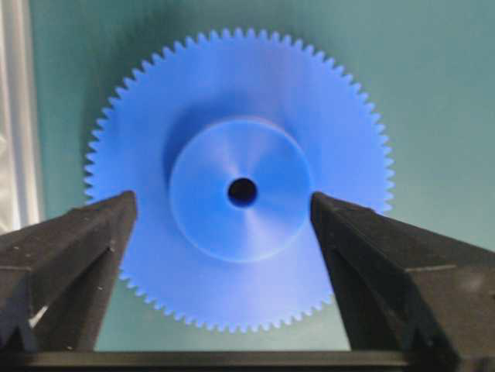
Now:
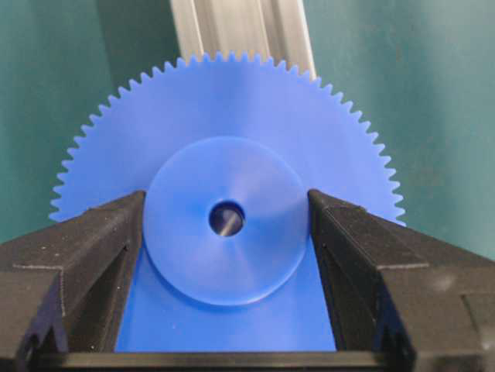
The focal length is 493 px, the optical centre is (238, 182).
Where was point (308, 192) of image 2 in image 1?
moved
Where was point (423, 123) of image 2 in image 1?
out of view
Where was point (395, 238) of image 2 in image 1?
on the gripper
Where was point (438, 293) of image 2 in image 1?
on the gripper
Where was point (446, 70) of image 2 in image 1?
out of view
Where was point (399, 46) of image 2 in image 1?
out of view
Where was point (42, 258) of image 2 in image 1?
on the gripper
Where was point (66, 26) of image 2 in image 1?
out of view
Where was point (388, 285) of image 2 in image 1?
on the gripper
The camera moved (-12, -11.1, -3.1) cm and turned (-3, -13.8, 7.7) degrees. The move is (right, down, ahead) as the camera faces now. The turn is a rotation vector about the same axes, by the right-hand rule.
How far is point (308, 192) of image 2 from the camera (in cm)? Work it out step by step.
In image 1: it moved, so can't triangulate
Depth ~ 16.2 cm
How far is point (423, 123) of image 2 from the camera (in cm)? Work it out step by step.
In image 1: out of view, so can't triangulate
Depth ~ 21.8 cm
